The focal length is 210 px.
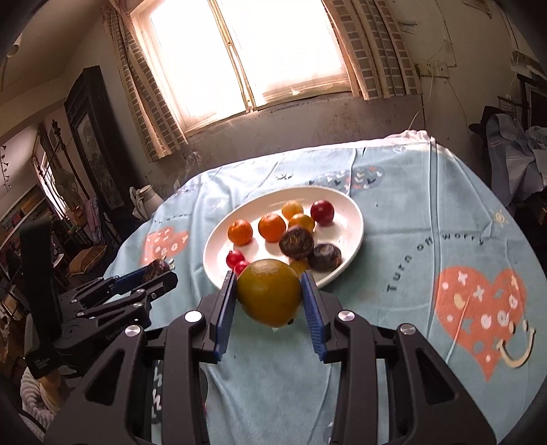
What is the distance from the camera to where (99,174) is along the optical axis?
1.328 meters

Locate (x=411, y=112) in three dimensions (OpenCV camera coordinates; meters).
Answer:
(0.723, -0.568, 0.790)

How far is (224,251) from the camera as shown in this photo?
0.355 meters

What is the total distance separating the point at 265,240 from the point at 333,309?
0.273 m

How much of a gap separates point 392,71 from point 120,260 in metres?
1.171

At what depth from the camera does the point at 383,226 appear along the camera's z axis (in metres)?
0.281

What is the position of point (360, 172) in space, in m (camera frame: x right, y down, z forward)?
(0.185, -0.105, 0.396)

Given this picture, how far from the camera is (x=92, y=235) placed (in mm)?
1520

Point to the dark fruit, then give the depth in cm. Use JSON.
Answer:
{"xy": [155, 269], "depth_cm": 18.8}

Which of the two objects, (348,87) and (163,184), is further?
(163,184)

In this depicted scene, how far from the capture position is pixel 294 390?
157 millimetres

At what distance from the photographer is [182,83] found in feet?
3.505

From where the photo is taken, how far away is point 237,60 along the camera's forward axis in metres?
0.846

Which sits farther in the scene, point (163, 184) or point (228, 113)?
point (163, 184)

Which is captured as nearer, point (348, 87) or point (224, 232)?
point (224, 232)

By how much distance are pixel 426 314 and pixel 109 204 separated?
2.155 meters

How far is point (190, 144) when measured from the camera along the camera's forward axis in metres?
1.237

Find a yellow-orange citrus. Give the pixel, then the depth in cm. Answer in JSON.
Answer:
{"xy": [269, 296], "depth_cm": 10.5}

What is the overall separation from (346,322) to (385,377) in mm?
140
